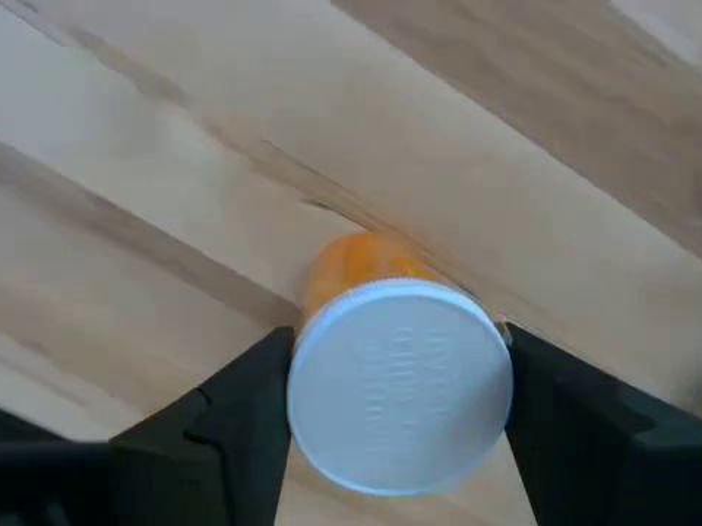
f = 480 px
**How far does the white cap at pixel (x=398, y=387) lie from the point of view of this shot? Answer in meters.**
Around 0.086 meters.

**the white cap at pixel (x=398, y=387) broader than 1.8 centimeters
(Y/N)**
Y

